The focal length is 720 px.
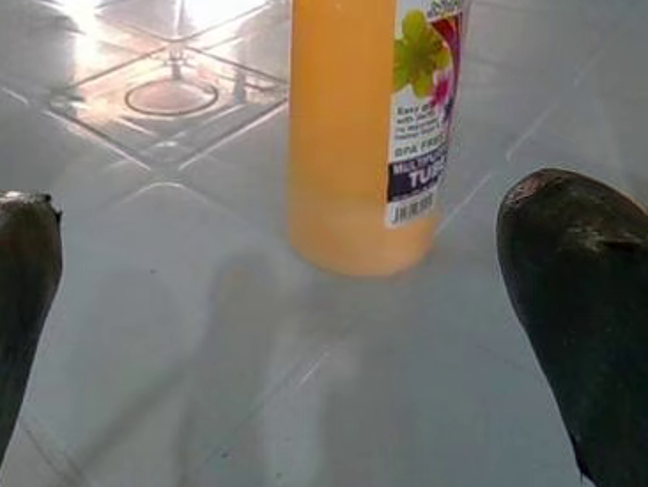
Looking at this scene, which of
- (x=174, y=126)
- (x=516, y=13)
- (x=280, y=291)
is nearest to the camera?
(x=280, y=291)

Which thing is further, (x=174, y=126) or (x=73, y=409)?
(x=174, y=126)

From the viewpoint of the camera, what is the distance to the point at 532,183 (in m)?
0.104

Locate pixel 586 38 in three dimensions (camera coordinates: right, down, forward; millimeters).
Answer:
(168, -133, 472)

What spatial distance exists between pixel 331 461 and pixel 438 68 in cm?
11.2

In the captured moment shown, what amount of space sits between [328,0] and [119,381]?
12.2cm

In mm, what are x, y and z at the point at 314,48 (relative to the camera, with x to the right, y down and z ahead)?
(-3, -58, 210)

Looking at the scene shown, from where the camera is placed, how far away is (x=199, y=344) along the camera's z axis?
0.704 feet

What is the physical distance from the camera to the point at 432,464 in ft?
0.604

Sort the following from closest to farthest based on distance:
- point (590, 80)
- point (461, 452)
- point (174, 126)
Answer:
point (461, 452) < point (174, 126) < point (590, 80)

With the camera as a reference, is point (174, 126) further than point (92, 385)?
Yes

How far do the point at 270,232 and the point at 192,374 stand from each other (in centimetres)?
7.8

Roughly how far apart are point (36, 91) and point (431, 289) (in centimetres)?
26.4

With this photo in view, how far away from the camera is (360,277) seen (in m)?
0.246

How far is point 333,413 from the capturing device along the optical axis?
0.640 ft

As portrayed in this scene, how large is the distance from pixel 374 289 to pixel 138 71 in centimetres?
24.4

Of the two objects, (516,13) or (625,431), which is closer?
(625,431)

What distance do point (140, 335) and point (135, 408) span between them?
3.0 centimetres

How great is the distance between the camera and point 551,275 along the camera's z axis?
9.0 centimetres

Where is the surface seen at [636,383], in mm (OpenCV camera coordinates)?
(31, 14, 76)

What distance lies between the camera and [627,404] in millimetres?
77

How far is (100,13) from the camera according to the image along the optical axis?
0.519m

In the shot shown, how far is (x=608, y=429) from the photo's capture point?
0.080m
